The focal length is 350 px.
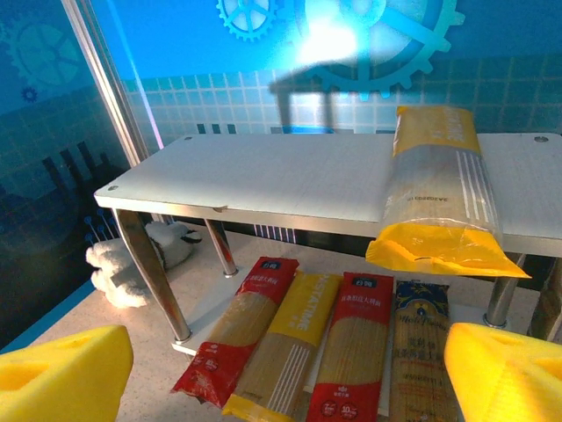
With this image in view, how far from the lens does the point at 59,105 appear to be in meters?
0.738

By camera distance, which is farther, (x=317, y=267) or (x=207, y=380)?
(x=317, y=267)

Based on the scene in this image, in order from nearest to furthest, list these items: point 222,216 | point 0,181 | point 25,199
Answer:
point 222,216, point 0,181, point 25,199

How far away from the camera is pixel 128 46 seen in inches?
29.78

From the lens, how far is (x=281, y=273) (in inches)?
24.32

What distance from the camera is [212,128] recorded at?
2.544ft

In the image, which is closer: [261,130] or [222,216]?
[222,216]

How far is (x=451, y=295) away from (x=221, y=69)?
61.9 cm

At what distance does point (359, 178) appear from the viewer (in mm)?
348

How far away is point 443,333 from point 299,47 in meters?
0.508

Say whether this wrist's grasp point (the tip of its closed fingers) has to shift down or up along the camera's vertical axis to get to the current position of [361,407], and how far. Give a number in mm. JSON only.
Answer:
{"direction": "down", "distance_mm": 195}

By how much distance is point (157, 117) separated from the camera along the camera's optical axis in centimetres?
83.4

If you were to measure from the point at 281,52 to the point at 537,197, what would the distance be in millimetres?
481

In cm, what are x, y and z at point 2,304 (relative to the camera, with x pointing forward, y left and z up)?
(69.8, 57.5, -18.5)

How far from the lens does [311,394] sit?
0.455 meters

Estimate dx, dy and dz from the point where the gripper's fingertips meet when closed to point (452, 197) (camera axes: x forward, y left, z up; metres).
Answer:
(0.148, -0.118, 0.047)

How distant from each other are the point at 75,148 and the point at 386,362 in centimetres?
77.9

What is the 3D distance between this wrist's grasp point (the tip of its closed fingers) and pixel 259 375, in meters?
0.414

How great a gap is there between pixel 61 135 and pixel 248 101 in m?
0.425

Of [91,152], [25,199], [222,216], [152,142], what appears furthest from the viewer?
[152,142]

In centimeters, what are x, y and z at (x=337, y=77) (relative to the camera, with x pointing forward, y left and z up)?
(58.9, -9.5, 23.5)

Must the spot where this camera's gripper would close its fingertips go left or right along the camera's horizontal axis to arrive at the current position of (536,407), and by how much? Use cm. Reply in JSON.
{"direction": "right", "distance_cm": 4.5}

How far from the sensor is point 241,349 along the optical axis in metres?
0.503

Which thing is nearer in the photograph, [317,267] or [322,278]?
[322,278]

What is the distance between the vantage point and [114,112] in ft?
2.740

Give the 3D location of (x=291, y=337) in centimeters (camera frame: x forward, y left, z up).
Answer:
(50.6, -1.4, -18.1)

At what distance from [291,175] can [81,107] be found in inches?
25.69
